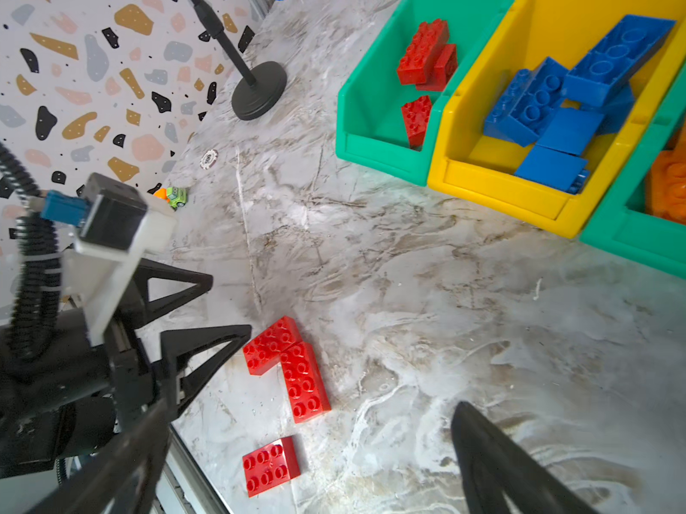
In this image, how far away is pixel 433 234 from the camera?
0.30m

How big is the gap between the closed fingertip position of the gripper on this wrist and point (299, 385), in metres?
0.20

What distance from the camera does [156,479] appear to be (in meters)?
0.08

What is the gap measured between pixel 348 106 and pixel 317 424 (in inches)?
12.35

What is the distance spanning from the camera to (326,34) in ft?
1.65

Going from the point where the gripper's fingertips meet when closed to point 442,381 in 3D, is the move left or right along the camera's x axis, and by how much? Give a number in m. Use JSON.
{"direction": "right", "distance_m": 0.093}

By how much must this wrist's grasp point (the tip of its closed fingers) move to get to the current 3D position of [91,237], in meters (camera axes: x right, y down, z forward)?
(-0.127, -0.060, 0.047)

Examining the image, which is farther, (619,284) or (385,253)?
(385,253)

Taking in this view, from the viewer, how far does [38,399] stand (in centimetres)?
14.9

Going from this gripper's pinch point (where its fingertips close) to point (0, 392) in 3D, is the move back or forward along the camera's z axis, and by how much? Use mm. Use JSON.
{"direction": "forward", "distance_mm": 41}

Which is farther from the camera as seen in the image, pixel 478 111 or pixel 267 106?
pixel 267 106

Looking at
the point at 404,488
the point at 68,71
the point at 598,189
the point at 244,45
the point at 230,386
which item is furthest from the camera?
the point at 244,45

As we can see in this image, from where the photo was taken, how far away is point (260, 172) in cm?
43.9

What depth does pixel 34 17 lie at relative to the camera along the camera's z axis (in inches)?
15.02

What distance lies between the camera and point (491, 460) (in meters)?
0.08

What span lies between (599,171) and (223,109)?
1.891ft

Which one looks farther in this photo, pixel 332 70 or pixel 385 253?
pixel 332 70

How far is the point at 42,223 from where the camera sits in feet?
0.45

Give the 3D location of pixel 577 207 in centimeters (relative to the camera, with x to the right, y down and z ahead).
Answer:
(16.4, -3.3, 22.4)

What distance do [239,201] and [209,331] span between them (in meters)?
0.28

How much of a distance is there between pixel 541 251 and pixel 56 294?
35.5 centimetres

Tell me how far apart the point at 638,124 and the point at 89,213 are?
324 millimetres

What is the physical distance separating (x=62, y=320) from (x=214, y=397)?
0.664ft

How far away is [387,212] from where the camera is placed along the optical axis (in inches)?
13.09

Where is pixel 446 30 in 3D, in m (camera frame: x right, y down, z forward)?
(0.113, -0.238, 0.336)

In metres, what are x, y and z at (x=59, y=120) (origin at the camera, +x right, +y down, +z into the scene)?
(-0.487, -0.219, 0.438)

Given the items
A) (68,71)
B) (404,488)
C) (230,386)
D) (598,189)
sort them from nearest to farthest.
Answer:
1. (598,189)
2. (404,488)
3. (230,386)
4. (68,71)
